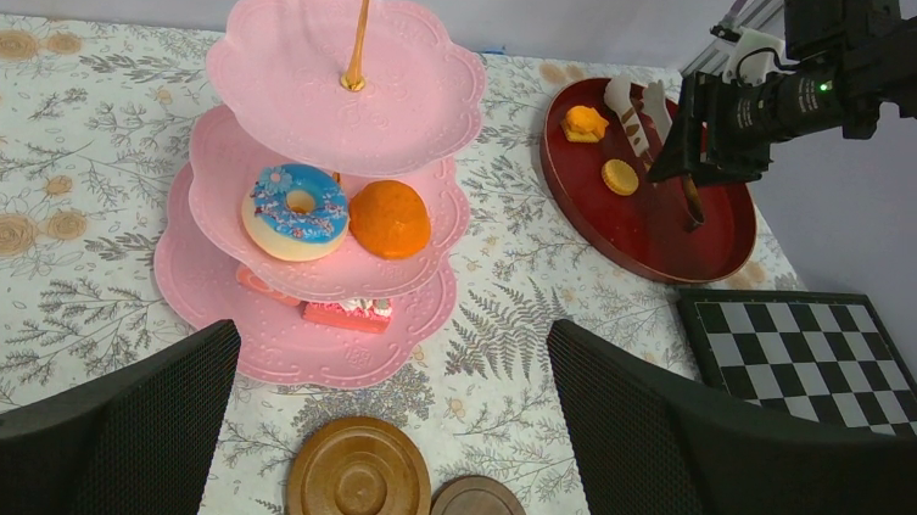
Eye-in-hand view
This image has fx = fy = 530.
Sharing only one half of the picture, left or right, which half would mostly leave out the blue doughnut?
Right.
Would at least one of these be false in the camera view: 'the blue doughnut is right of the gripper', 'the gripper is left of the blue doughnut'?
Yes.
